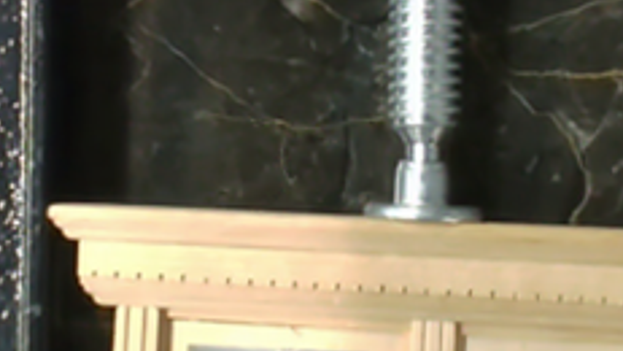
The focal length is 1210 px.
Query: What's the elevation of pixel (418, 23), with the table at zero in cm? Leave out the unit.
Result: 1.9
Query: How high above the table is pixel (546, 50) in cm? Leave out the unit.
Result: 0.0
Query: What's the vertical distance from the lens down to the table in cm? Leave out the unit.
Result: 27.3
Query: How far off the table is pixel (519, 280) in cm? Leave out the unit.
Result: 2.1
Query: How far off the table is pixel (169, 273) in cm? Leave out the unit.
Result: 1.9
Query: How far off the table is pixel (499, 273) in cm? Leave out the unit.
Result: 2.1
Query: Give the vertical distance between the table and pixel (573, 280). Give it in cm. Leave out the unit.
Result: 2.1
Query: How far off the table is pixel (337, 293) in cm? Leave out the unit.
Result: 1.8
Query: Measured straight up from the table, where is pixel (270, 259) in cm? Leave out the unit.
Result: 2.0
